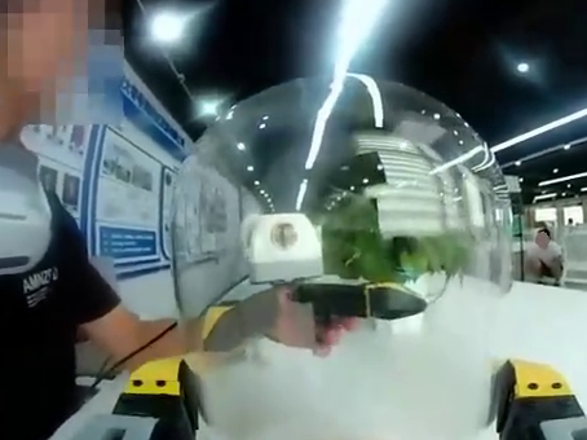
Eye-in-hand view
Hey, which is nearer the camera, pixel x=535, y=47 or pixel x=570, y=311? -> pixel x=570, y=311
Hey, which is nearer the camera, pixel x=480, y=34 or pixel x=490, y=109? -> pixel x=480, y=34
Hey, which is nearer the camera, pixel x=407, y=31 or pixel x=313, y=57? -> pixel x=407, y=31
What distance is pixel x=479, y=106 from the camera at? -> 2.79 metres, roughly.
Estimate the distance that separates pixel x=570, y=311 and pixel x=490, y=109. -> The distance is about 3.52 metres.
